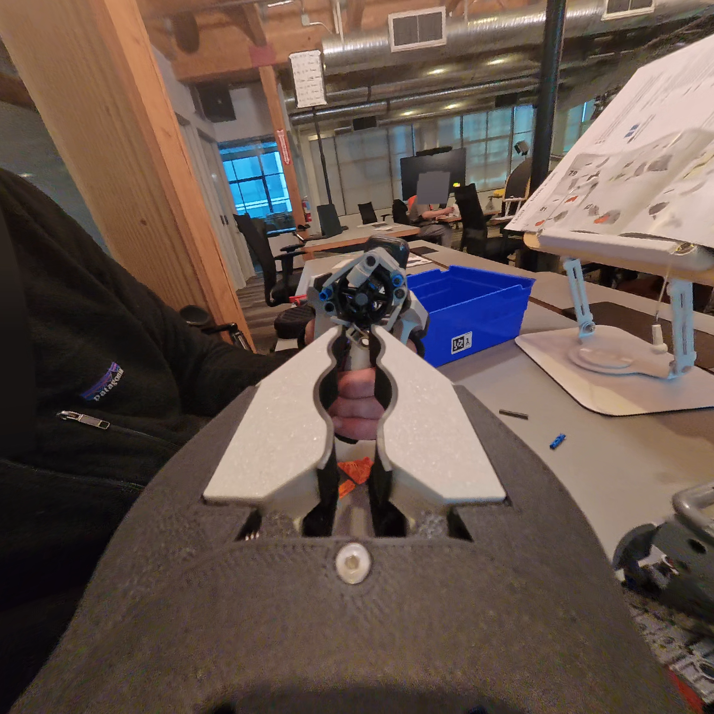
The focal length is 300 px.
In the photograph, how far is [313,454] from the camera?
7.2cm

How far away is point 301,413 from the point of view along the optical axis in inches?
3.30

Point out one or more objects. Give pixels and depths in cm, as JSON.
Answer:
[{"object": "black axle", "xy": [513, 414], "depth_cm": 36.1}, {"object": "blue bin", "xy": [471, 309], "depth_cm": 45.2}, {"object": "instruction booklet", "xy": [637, 154], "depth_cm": 36.7}, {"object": "grey table", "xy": [579, 463], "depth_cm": 29.1}, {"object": "small blue pin", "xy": [557, 440], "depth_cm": 31.3}]

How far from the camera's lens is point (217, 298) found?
0.714 meters

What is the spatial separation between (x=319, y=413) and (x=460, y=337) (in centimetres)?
42.7

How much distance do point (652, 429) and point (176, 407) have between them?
50.8 cm

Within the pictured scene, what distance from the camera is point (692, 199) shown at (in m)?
0.278

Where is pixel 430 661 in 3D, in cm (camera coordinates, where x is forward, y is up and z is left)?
(4.0, -4.0, -1.0)

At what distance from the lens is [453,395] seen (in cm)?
9.1

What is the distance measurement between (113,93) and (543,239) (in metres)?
0.759

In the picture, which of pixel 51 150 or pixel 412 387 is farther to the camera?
pixel 51 150

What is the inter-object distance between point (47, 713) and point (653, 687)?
0.261 feet

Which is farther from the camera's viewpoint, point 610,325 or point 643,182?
point 610,325

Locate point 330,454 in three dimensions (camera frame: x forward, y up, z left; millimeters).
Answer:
(73, -24, 6)

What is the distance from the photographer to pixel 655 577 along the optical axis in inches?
6.52

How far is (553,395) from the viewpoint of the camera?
15.09 inches

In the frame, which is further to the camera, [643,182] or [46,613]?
[643,182]

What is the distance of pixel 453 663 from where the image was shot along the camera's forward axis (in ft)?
0.130
